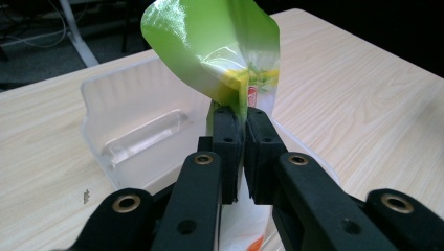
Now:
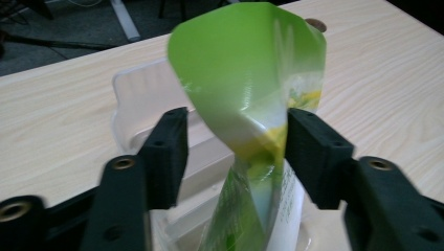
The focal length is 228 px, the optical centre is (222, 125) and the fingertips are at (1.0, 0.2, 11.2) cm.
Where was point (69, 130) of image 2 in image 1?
[36, 147]
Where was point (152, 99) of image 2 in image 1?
[121, 107]
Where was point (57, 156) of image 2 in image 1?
[23, 174]
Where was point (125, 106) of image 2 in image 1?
[94, 114]
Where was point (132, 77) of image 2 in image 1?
[100, 84]
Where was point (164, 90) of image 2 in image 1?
[132, 98]
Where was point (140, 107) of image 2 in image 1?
[110, 115]
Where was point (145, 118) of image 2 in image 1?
[114, 128]
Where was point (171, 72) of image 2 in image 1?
[137, 81]
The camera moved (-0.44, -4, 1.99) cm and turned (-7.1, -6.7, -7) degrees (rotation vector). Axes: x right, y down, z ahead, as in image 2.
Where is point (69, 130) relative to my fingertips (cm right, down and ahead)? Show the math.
Match in image 1: (36, 147)
Lens distortion: small
With the camera's turn undone = (36, 147) rotated by (7.1, 6.7, 7) degrees = (77, 99)
Disparity in y = 99 - 130 = -31 px
Pixels from centre = 99 - 125 = -26 px
Depth = (focal length × move down - pixels from centre × move ahead) / disparity = (228 × (-4) - (-26) × 1.99) / (-31) = (-912 - (-51.74)) / (-31) = -860.26 / (-31) = 27.8 cm
Right of the camera ≈ -18.8 cm
Down from the camera ≈ 0.5 cm
From the fingertips = (right, down, depth) - fingertips = (-18.8, 0.5, 27.8) - (1.0, 0.2, 11.2) = (-19.8, 0.3, 16.6) cm
Between the fingers? no
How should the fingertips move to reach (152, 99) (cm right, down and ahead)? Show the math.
Match in image 1: (121, 107)
Lens distortion: small
With the camera's turn undone = (121, 107) rotated by (7.1, 6.7, 7) degrees = (154, 69)
Disparity in y = 69 - 99 = -30 px
Pixels from centre = 69 - 125 = -56 px
Depth = (focal length × move down - pixels from centre × move ahead) / disparity = (228 × (-4) - (-56) × 1.99) / (-30) = (-912 - (-111.44)) / (-30) = -800.56 / (-30) = 26.7 cm
Right of the camera = (x - centre x) × depth / focal length = (152 - 222) × 26.7 / 228 = -8.2 cm
Down from the camera = (y - centre y) × depth / focal length = (99 - 125) × 26.7 / 228 = -3.0 cm
From the fingertips = (right, down, depth) - fingertips = (-8.2, -3.0, 26.7) - (1.0, 0.2, 11.2) = (-9.2, -3.2, 15.5) cm
Between the fingers? no
